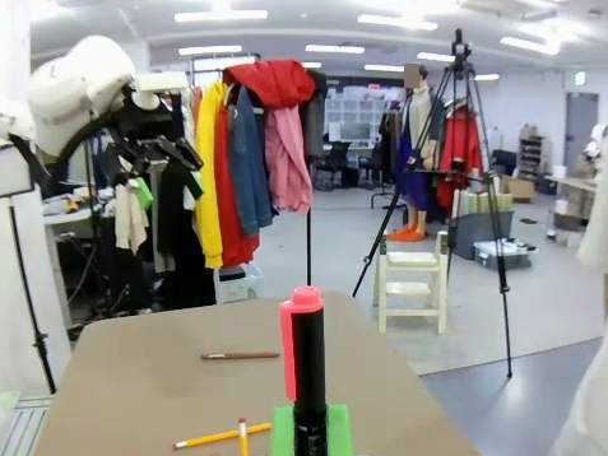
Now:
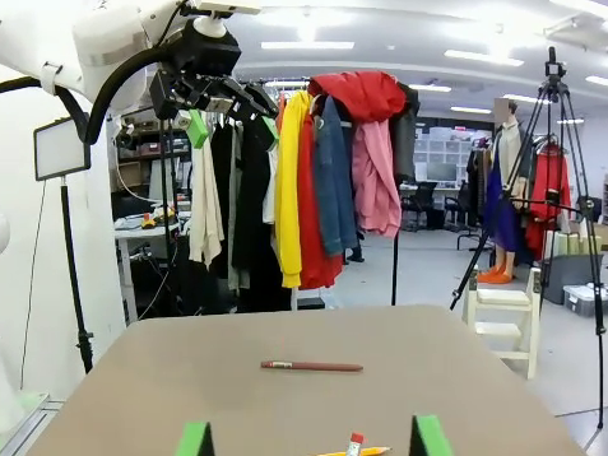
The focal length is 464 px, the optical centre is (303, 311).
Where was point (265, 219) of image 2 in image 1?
[186, 206]
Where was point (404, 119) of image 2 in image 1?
[314, 103]
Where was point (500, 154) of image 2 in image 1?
[410, 119]
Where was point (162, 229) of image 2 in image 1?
[86, 213]
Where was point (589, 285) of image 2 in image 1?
[500, 241]
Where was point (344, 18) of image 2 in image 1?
out of view
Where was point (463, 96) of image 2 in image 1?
[376, 56]
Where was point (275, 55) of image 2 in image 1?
[190, 26]
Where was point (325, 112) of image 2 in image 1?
[239, 103]
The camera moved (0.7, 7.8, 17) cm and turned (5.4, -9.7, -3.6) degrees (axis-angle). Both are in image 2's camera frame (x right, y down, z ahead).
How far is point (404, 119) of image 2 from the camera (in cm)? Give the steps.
Match in image 1: (314, 103)
Lens distortion: too large to triangulate
Estimated depth ≈ 180.2 cm
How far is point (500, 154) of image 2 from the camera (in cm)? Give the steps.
Match in image 1: (410, 119)
Lens distortion: too large to triangulate
Estimated depth ≈ 402.1 cm
